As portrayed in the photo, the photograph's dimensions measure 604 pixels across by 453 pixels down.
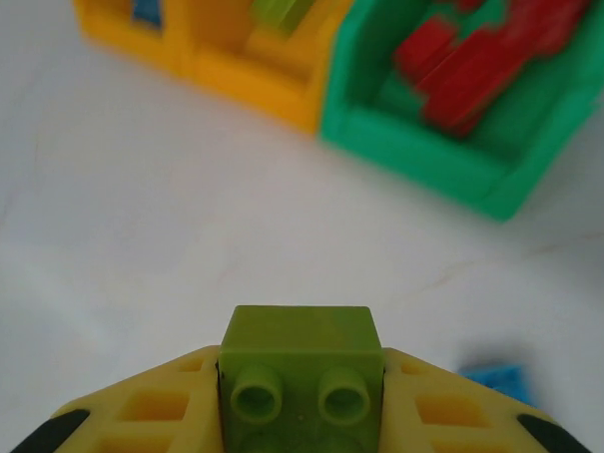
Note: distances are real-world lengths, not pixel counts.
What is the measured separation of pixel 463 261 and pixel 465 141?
0.249 ft

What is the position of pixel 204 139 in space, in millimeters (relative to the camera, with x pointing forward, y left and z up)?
(310, 78, 69)

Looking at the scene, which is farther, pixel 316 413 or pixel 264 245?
pixel 264 245

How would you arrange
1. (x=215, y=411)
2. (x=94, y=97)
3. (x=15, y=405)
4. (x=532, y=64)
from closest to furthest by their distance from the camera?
(x=215, y=411) < (x=532, y=64) < (x=15, y=405) < (x=94, y=97)

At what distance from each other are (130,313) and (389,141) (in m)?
0.22

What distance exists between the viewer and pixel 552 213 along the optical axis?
0.23m

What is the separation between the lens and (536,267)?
0.23 metres

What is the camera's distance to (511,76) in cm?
20.9

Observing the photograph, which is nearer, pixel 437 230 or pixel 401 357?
pixel 401 357

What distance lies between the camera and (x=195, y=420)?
0.196ft

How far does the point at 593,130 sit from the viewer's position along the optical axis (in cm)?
23.4

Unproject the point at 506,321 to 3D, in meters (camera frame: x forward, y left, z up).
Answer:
(0.224, -0.117, -0.054)

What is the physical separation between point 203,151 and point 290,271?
121 mm

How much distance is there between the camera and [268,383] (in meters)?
0.07

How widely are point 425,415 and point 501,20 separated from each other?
0.908ft

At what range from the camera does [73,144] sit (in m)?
0.35

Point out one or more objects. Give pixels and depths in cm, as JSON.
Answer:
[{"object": "lime green lego", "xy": [300, 384], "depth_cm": 7.4}]

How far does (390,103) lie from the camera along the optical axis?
0.27 meters
